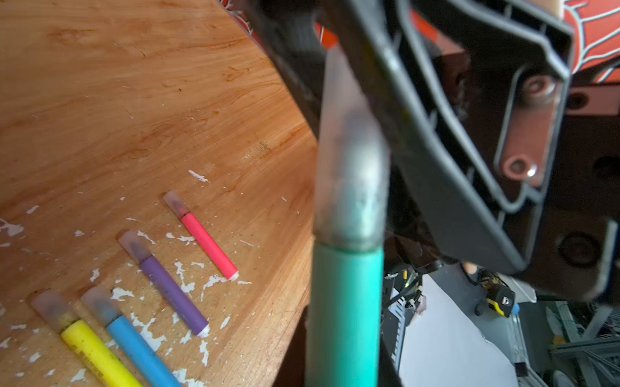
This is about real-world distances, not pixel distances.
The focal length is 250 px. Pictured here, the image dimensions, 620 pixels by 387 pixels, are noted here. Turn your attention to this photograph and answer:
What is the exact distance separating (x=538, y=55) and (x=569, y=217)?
1.51 inches

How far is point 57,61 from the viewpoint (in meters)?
0.345

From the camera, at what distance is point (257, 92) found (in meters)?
0.543

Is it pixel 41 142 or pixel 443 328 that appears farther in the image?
pixel 443 328

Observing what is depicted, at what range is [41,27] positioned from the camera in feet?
1.158

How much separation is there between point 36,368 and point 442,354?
22.29 inches

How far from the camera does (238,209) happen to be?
389mm

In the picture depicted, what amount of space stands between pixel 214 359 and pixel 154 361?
5.8 cm

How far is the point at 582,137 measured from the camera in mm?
64

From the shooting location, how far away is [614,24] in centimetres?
38.7

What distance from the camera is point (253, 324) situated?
0.328m

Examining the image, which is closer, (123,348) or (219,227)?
(123,348)

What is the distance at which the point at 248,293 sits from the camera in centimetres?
34.1

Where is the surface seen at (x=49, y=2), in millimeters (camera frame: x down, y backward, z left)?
(-259, -375, 376)

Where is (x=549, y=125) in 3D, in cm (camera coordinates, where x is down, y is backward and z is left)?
(-1.6, -5.7, -6.1)

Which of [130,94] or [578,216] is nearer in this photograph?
[578,216]

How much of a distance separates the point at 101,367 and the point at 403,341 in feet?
1.359

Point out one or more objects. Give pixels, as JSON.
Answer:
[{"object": "cap", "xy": [347, 177]}]
